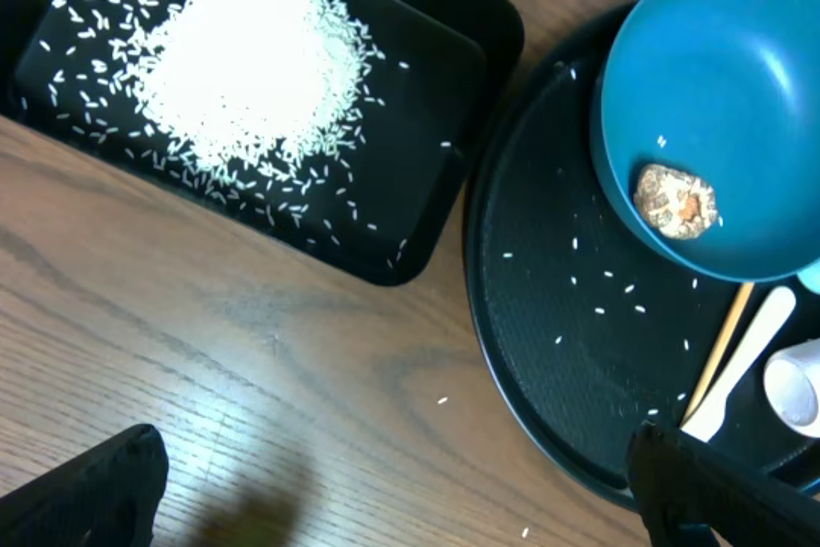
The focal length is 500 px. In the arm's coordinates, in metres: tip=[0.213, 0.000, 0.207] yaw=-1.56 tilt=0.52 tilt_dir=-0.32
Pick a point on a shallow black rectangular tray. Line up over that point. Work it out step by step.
Shallow black rectangular tray: at (457, 38)
Where the gripper would land: (333, 337)
Offset right in the picture: about 0.078 m
Offset up in the picture: about 0.196 m
Picture right, in the arm's axes = (cos(yaw), sin(yaw)) = (cos(-1.56), sin(-1.56)) = (0.011, -1.000)
Picture up, in the arm's axes = (-sin(yaw), cos(yaw)) = (1.000, 0.011)
Move = offset right * picture right + offset up * picture up = 0.078 * (0.011, -1.000) + 0.196 * (1.000, 0.011) = (0.197, -0.076) m
Target = tip + move = (0.213, 0.000) + (0.197, -0.076) = (0.410, -0.076) m
Distance to move = sqrt(0.197^2 + (-0.076)^2) = 0.211 m
Lined up before moving (within 0.02 m)? 0.211 >= 0.02, so no
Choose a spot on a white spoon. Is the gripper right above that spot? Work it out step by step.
White spoon: at (703, 424)
Where the gripper would land: (333, 337)
Offset right in the picture: about 0.256 m
Offset up in the picture: about -0.062 m
Picture right, in the arm's axes = (cos(yaw), sin(yaw)) = (cos(-1.56), sin(-1.56)) = (0.011, -1.000)
Picture up, in the arm's axes = (-sin(yaw), cos(yaw)) = (1.000, 0.011)
Move = offset right * picture right + offset up * picture up = 0.256 * (0.011, -1.000) + (-0.062) * (1.000, 0.011) = (-0.059, -0.257) m
Target = tip + move = (0.213, 0.000) + (-0.059, -0.257) = (0.154, -0.257) m
Distance to move = sqrt((-0.059)^2 + (-0.257)^2) = 0.264 m
Lined up (within 0.02 m)? 0.264 >= 0.02, so no
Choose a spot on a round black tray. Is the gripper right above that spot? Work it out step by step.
Round black tray: at (592, 369)
Where the gripper would land: (333, 337)
Offset right in the picture: about 0.175 m
Offset up in the picture: about -0.023 m
Picture right, in the arm's axes = (cos(yaw), sin(yaw)) = (cos(-1.56), sin(-1.56)) = (0.011, -1.000)
Picture up, in the arm's axes = (-sin(yaw), cos(yaw)) = (1.000, 0.011)
Move = offset right * picture right + offset up * picture up = 0.175 * (0.011, -1.000) + (-0.023) * (1.000, 0.011) = (-0.021, -0.175) m
Target = tip + move = (0.213, 0.000) + (-0.021, -0.175) = (0.192, -0.175) m
Distance to move = sqrt((-0.021)^2 + (-0.175)^2) = 0.176 m
Lined up (within 0.02 m)? 0.176 >= 0.02, so no
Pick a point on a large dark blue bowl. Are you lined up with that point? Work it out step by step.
Large dark blue bowl: at (740, 78)
Where the gripper would land: (333, 337)
Offset right in the picture: about 0.283 m
Offset up in the picture: about 0.183 m
Picture right, in the arm's axes = (cos(yaw), sin(yaw)) = (cos(-1.56), sin(-1.56)) = (0.011, -1.000)
Picture up, in the arm's axes = (-sin(yaw), cos(yaw)) = (1.000, 0.011)
Move = offset right * picture right + offset up * picture up = 0.283 * (0.011, -1.000) + 0.183 * (1.000, 0.011) = (0.186, -0.281) m
Target = tip + move = (0.213, 0.000) + (0.186, -0.281) = (0.399, -0.281) m
Distance to move = sqrt(0.186^2 + (-0.281)^2) = 0.337 m
Lined up (within 0.02 m)? 0.337 >= 0.02, so no
